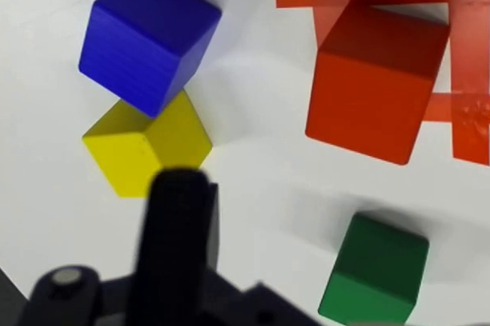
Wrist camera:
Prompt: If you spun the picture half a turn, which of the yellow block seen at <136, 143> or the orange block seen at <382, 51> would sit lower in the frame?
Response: the orange block

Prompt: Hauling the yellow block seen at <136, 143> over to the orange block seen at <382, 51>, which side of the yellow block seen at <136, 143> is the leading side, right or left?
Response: right

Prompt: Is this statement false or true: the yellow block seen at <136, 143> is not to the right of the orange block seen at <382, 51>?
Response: true

